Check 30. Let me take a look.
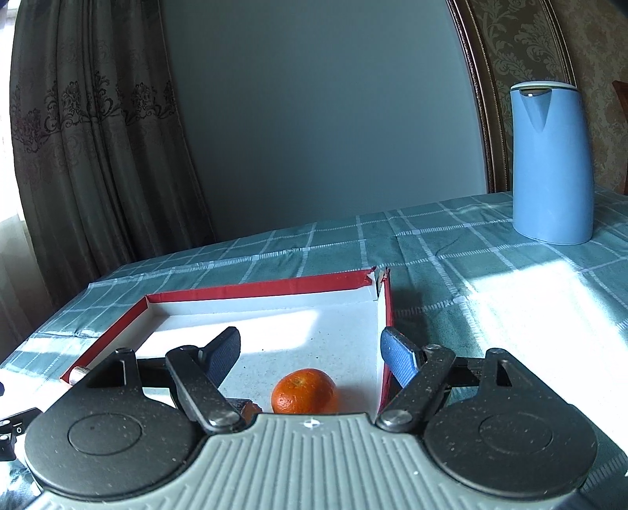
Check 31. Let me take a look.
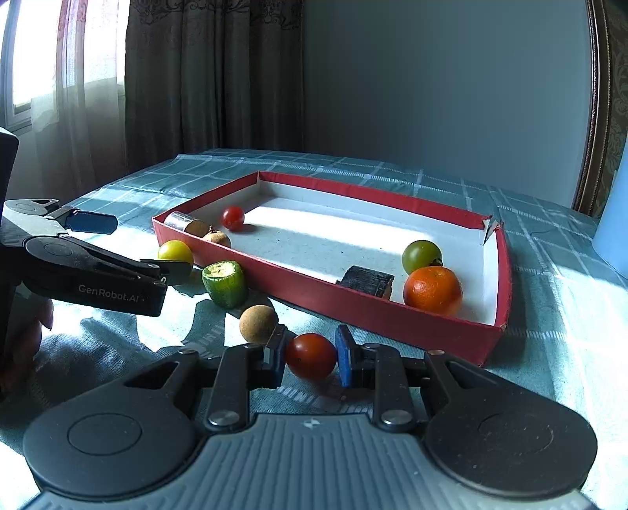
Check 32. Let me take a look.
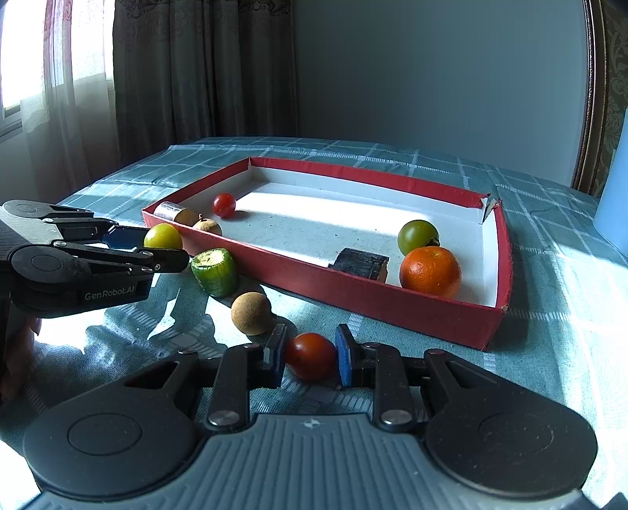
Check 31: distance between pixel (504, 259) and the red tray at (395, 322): 5.1 in
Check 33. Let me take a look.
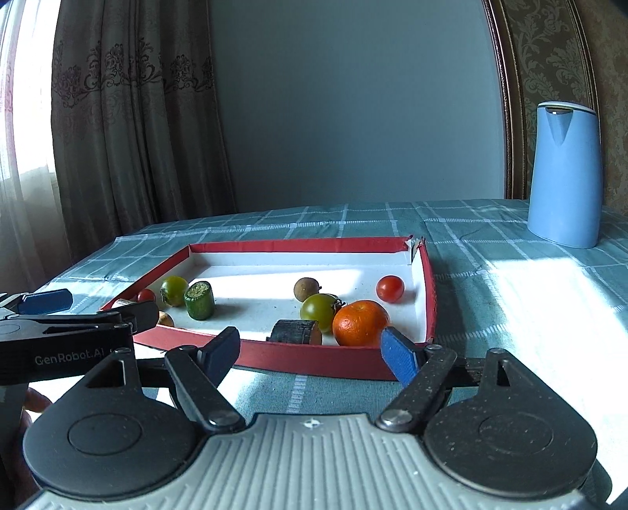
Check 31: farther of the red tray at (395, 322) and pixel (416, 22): pixel (416, 22)
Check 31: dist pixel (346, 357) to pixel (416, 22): 48.9 in
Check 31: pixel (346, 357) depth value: 4.0 in
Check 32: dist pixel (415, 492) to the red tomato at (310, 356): 3.4 in
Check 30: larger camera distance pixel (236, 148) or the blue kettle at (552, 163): pixel (236, 148)
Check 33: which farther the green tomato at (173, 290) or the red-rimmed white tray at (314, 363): the green tomato
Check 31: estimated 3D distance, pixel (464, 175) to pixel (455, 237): 33.2 in
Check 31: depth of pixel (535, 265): 10.2 in
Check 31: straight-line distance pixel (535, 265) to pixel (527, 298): 3.0 in
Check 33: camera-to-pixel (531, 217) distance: 16.0 in
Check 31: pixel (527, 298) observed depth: 8.4 in
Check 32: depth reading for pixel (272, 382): 3.7 in
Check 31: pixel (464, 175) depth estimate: 38.3 in
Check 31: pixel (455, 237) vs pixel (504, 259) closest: pixel (504, 259)
